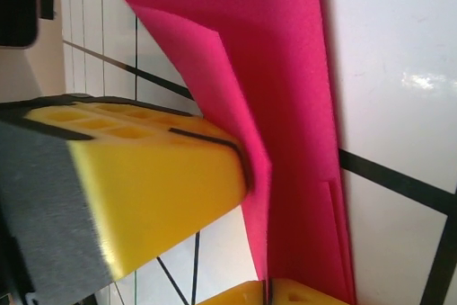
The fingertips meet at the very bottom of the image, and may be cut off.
**I want to know the distance between the gripper fingertips and the pink paper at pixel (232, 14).
[a] 0.13 m
[b] 0.05 m
[c] 0.08 m**
c

